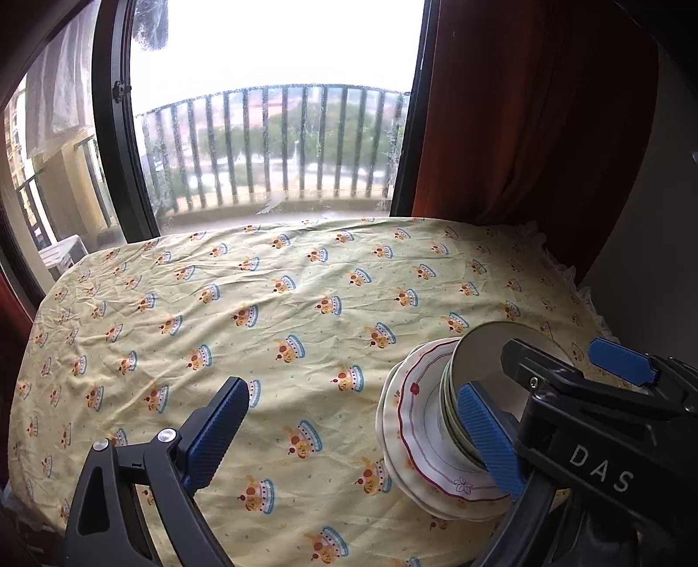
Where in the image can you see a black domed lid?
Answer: I can't answer that: there isn't a black domed lid in the photo.
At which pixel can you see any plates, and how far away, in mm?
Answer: [419, 432], 222 millimeters
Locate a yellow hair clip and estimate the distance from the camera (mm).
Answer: I can't see the yellow hair clip here.
